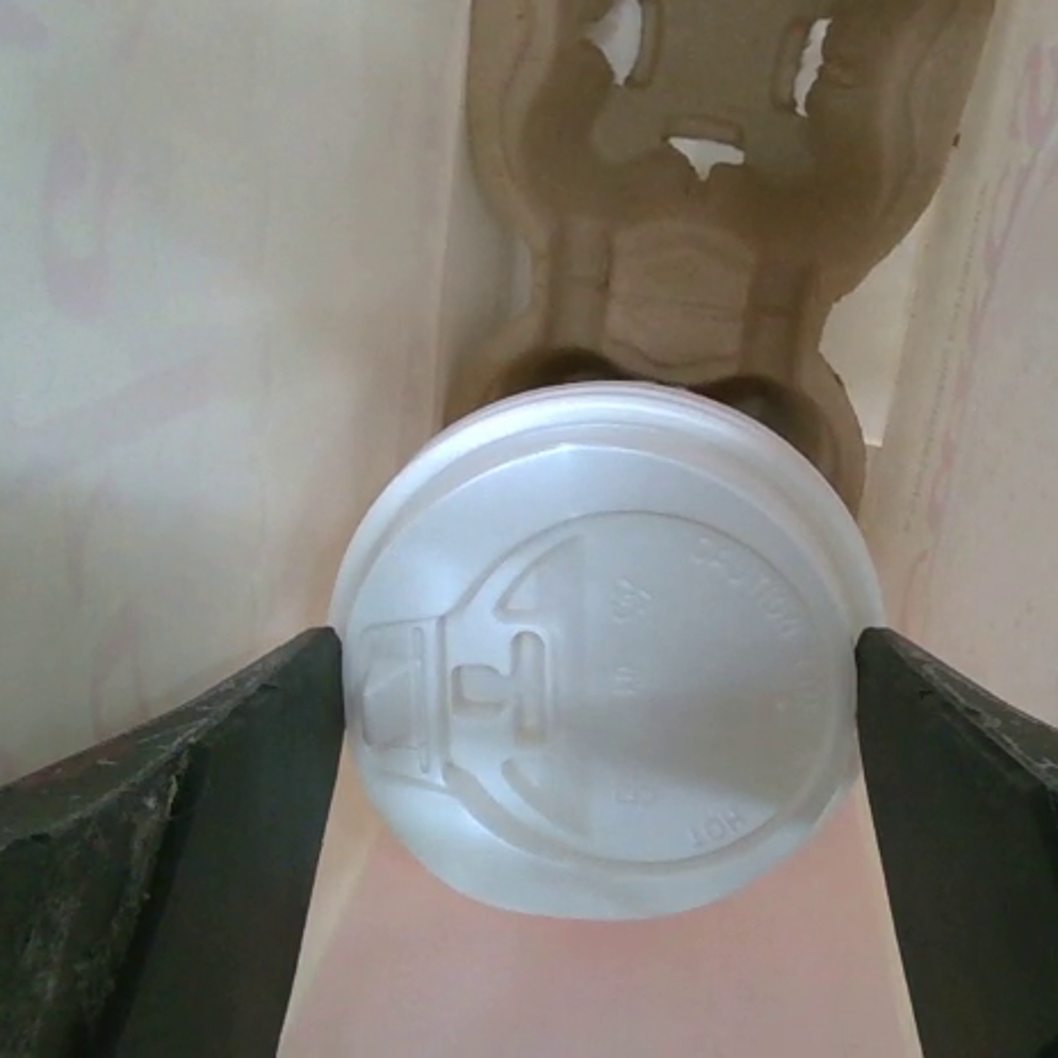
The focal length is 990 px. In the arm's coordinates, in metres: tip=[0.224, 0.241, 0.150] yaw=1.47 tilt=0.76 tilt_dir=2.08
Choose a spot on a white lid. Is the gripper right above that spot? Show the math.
White lid: at (603, 596)
Going straight down, the gripper lands at: (601, 653)
Gap right in the picture ~ -0.002 m
Gap up in the picture ~ 0.012 m
Picture right, in the arm's axes = (cos(yaw), sin(yaw)) = (cos(1.47), sin(1.47)) = (0.101, 0.995)
Picture up, in the arm's axes = (-sin(yaw), cos(yaw)) = (-0.995, 0.101)
Move = gap right * picture right + gap up * picture up = -0.002 * (0.101, 0.995) + 0.012 * (-0.995, 0.101) = (-0.012, -0.001) m
New position = tip + move = (0.224, 0.241) + (-0.012, -0.001) = (0.212, 0.240) m
Length of the move = sqrt((-0.012)**2 + (-0.001)**2) = 0.012 m
Lined up (within 0.02 m)? 0.012 < 0.02, so yes
